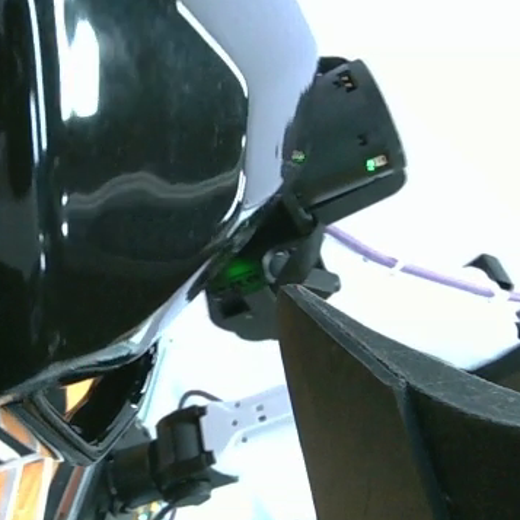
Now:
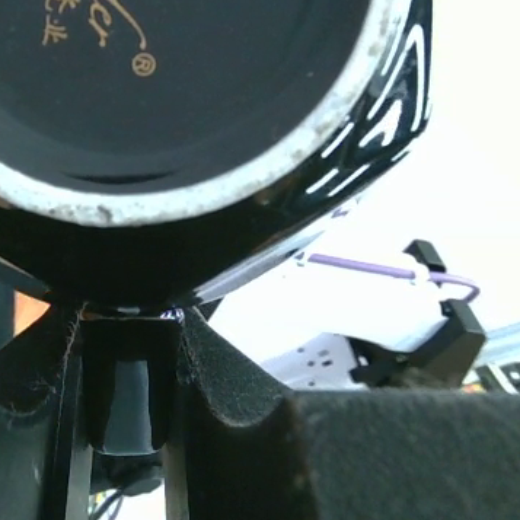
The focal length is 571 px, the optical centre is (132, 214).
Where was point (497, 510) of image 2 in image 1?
on the gripper
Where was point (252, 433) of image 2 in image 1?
on the gripper
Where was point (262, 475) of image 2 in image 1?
on the gripper
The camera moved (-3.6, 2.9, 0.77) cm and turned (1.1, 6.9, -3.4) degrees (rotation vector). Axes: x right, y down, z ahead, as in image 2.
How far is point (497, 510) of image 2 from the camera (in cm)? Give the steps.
Match in image 1: it moves with the camera, so can't triangulate
Depth by eye: about 3.0 cm
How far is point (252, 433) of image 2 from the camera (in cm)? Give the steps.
Match in image 1: it moves with the camera, so can't triangulate
Depth by eye: about 3.3 cm
